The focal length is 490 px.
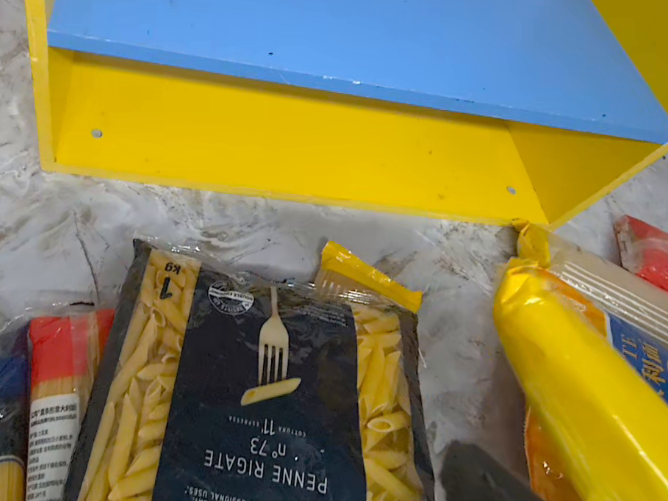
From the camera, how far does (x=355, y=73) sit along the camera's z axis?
359mm

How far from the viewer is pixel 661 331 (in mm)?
524

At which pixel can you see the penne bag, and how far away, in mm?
(267, 423), 284 mm

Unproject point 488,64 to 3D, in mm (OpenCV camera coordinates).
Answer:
(115, -139, 425)

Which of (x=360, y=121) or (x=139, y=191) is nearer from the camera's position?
(x=139, y=191)

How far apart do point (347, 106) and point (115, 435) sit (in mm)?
391

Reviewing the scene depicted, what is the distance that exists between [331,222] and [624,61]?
0.285 metres

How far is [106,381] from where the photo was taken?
277 mm

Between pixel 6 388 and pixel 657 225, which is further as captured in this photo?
pixel 657 225

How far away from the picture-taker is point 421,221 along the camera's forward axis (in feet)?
1.715

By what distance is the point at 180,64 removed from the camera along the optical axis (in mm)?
309

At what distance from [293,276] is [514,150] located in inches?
12.45

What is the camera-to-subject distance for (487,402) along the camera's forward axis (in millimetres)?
457

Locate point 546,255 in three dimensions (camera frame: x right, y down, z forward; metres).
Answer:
(0.183, 0.001, 0.523)

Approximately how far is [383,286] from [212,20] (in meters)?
0.245

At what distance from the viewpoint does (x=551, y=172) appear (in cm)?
57.5

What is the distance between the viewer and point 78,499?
24.0 cm

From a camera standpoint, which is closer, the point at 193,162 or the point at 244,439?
the point at 244,439
